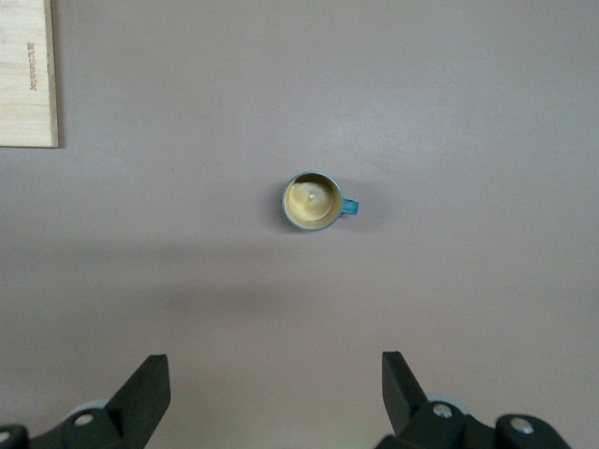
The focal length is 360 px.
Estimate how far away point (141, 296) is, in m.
0.610
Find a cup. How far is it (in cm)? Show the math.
Pixel: (313, 201)
Edges: (290, 180), (334, 222)
Size in pixels = √((334 − 290)² + (222 − 180)²) = 61 px
Actual size ≈ 9.4 cm
Depth = focal length × actual size / size in pixels = 360 × 9.4 / 61 = 55.5 cm
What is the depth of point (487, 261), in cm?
58.9
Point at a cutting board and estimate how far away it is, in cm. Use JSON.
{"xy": [28, 89], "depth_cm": 54.9}
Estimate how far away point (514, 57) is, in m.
0.548
